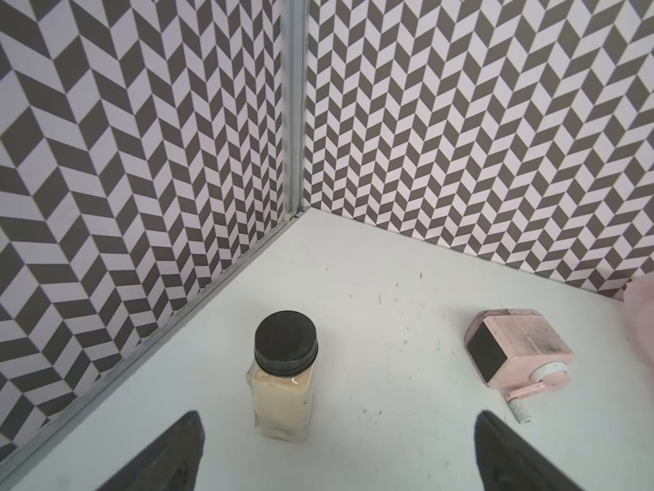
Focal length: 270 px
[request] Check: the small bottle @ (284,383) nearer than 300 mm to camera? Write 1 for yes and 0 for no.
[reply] 1
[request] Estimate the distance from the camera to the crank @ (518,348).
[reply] 256 mm
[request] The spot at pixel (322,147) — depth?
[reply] 528 mm
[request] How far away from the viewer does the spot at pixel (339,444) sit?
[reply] 225 mm
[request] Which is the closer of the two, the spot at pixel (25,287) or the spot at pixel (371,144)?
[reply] the spot at pixel (25,287)
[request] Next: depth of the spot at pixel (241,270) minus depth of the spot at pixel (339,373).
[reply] 122 mm
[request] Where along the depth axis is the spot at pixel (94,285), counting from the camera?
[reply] 271 mm
